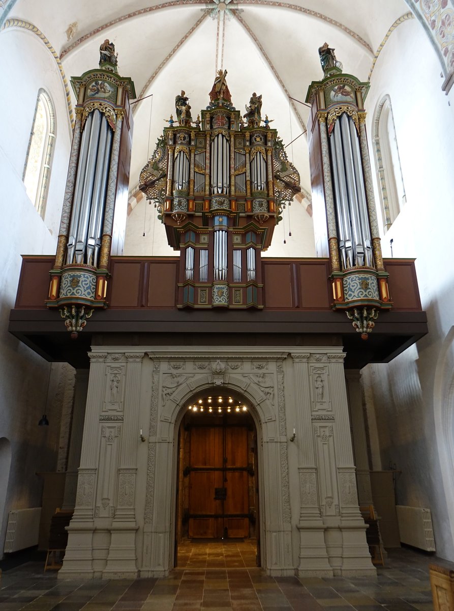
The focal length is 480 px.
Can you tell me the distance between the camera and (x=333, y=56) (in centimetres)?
1324

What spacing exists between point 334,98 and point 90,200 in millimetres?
6612

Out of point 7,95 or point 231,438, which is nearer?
point 7,95

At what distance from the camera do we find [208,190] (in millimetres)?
12250

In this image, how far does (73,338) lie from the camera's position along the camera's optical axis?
990 centimetres

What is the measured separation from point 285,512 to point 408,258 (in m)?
6.03

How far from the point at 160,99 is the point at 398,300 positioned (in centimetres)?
1250

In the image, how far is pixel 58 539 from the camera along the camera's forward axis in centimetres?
952

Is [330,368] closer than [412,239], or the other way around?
[330,368]

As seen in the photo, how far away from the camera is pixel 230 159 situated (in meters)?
12.6

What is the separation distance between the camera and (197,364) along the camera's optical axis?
10312 millimetres

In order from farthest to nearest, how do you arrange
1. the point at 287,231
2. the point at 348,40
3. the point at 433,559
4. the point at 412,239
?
the point at 287,231, the point at 348,40, the point at 412,239, the point at 433,559

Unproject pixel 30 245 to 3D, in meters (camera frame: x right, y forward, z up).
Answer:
(-5.06, 12.45, 1.54)

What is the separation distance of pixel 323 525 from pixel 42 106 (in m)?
12.9

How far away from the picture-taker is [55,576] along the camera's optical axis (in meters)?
8.97

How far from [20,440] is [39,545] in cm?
255

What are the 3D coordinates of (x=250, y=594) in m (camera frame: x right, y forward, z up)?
(0.36, 7.54, -4.50)

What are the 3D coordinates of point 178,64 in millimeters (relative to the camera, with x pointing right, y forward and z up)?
(-1746, 17453, 8682)

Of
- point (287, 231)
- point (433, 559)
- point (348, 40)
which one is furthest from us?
point (287, 231)

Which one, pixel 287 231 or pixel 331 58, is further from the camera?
pixel 287 231

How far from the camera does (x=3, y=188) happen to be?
35.6 ft

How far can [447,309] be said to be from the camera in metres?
10.1

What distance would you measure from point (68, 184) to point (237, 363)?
18.5 ft
